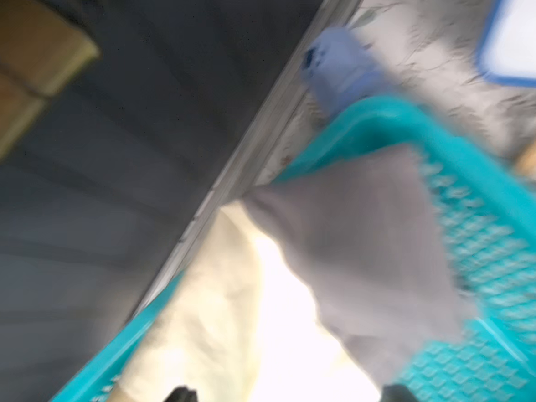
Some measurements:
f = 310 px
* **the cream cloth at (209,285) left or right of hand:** left
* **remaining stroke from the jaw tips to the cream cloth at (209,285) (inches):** 2.8
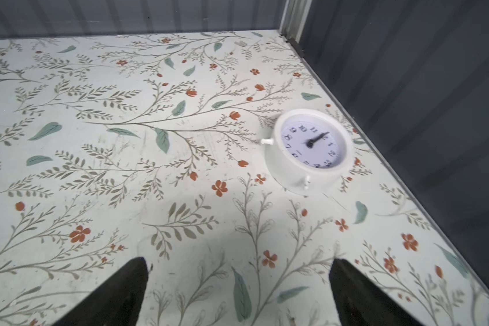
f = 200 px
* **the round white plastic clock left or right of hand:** right
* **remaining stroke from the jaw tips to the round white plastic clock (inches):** 4.9
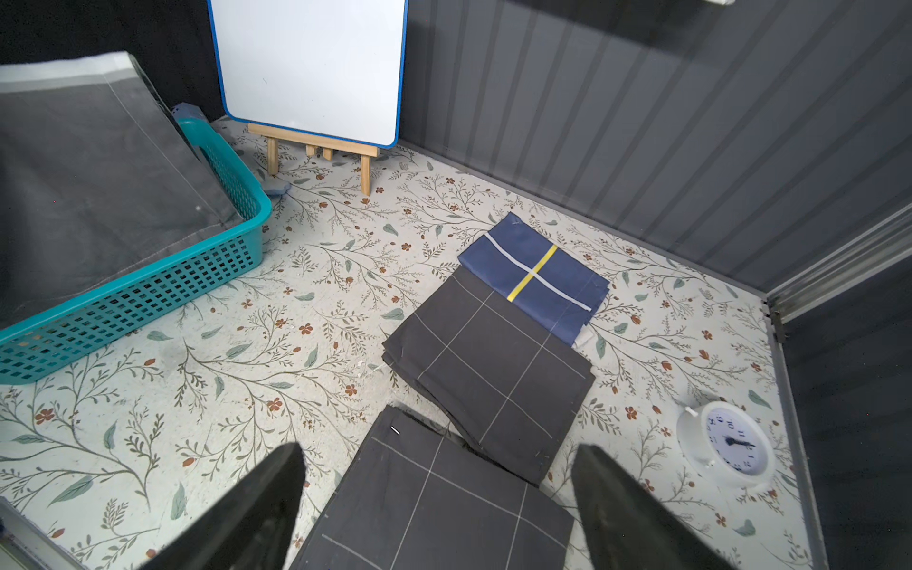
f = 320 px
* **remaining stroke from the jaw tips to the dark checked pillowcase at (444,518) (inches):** 4.9
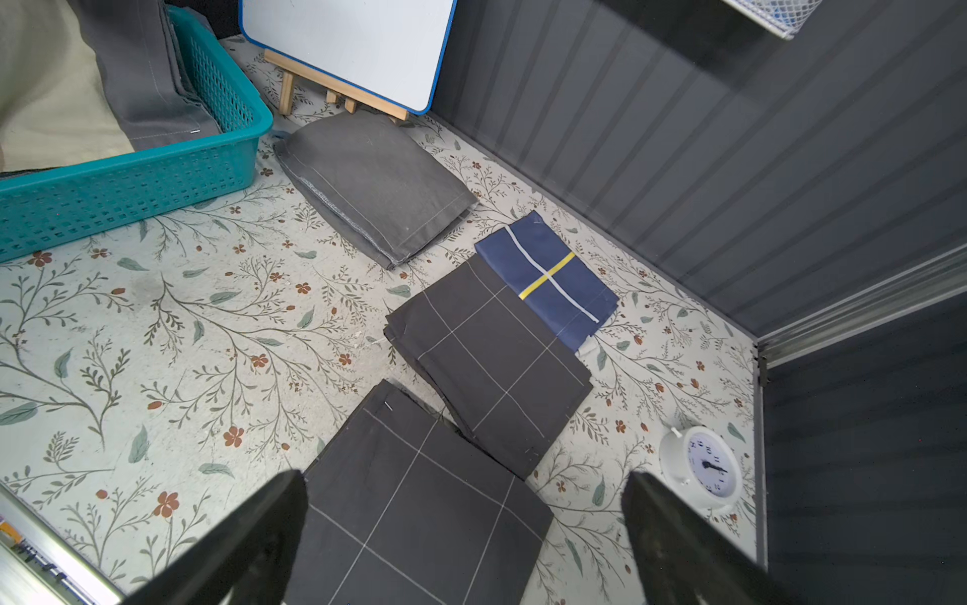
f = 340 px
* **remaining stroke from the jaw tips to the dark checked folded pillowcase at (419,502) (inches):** 5.9
